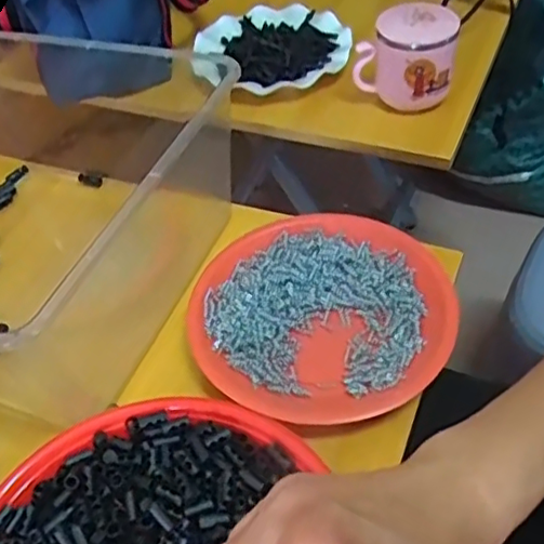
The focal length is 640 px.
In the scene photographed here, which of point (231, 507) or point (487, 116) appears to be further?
point (487, 116)

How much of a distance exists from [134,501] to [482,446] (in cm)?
21.9

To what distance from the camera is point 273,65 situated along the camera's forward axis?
0.716 m

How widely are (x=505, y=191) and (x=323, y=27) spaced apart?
62.8 cm

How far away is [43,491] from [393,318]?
27.1 centimetres

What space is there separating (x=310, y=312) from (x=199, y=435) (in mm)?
137

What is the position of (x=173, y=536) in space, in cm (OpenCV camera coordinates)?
(-5.8, 15.7, 38.2)

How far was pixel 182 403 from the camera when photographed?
0.436 m

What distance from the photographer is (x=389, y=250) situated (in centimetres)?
52.5

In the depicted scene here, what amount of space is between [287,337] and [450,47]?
1.145 ft

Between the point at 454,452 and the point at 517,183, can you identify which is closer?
the point at 454,452

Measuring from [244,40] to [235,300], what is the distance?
1.301 ft

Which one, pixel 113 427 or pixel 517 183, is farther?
pixel 517 183

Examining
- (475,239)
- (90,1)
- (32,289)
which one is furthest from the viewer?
(475,239)

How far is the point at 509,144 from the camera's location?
1.178m

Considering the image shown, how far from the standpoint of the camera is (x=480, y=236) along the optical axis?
1.398 metres

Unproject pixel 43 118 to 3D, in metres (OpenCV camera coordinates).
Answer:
(-0.336, -0.226, 0.942)

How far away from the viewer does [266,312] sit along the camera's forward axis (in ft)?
1.626

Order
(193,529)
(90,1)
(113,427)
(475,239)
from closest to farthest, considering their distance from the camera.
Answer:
(193,529)
(113,427)
(90,1)
(475,239)

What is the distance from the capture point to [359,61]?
670 millimetres

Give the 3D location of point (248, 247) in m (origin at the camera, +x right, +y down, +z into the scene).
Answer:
(-0.020, -0.021, 0.537)

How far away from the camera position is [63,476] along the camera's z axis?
16.25 inches

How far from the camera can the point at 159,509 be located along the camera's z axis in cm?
39.0
